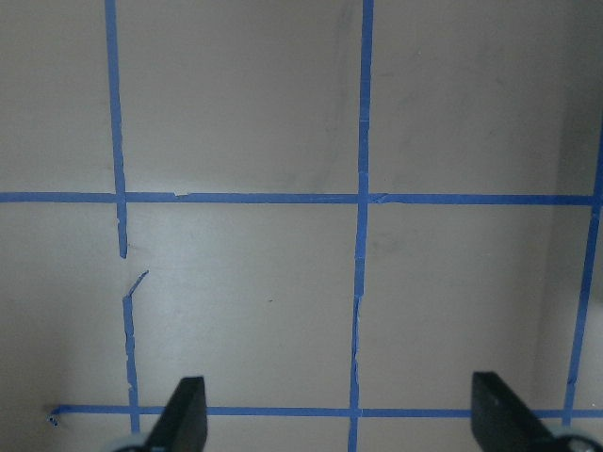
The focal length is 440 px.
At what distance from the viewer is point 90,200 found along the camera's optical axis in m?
0.45

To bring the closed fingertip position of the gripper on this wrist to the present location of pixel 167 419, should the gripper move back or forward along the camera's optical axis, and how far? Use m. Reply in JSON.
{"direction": "back", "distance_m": 0.043}

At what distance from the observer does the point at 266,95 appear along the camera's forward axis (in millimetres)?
428

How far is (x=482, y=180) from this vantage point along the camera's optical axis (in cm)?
44.3

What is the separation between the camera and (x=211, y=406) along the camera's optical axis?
492mm

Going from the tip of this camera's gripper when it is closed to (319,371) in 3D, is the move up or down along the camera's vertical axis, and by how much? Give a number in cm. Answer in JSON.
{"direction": "down", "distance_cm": 10.3}

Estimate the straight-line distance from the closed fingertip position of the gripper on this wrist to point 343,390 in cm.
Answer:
35.2

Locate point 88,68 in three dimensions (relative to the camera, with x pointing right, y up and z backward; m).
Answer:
(-0.209, 0.153, -0.424)

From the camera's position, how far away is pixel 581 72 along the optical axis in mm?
423

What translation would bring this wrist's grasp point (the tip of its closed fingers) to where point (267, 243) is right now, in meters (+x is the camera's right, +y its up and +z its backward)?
(-0.050, 0.040, -0.296)

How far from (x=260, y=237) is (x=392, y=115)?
0.18m

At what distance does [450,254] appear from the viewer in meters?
0.46

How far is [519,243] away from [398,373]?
0.19 m

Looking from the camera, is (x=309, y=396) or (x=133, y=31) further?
(x=309, y=396)

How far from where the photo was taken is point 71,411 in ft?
1.62

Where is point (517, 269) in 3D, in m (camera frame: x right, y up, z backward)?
(0.225, -0.046, -0.461)

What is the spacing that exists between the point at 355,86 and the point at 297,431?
15.02 inches

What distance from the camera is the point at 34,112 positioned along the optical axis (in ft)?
1.42

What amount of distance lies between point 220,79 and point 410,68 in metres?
0.18

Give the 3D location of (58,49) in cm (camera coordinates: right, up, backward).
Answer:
(-23.6, 17.1, -42.1)

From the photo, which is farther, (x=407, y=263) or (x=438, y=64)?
(x=407, y=263)

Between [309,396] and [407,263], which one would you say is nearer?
[407,263]

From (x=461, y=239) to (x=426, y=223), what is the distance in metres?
0.04

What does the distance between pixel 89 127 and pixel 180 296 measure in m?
0.19

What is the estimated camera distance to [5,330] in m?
0.48
